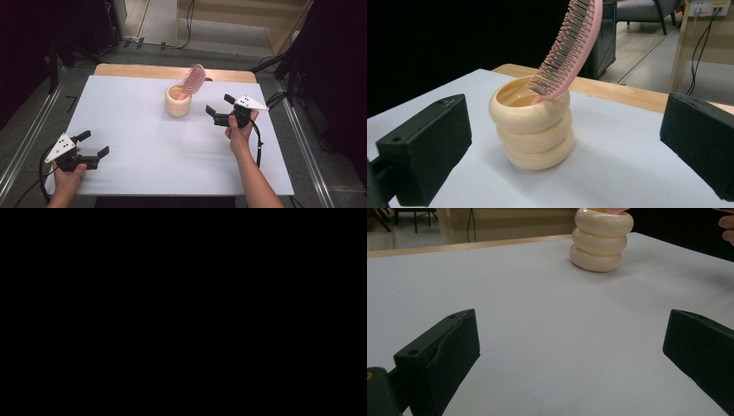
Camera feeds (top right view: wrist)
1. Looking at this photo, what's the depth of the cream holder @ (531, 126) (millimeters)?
210 mm
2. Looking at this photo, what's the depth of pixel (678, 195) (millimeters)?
203 mm
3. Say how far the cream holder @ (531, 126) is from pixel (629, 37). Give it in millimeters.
3266 mm
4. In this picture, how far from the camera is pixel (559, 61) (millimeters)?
185 mm
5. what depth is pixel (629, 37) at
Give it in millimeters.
3020 mm
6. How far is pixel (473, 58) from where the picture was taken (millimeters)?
1293 mm
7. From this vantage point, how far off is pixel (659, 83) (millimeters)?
1736 mm
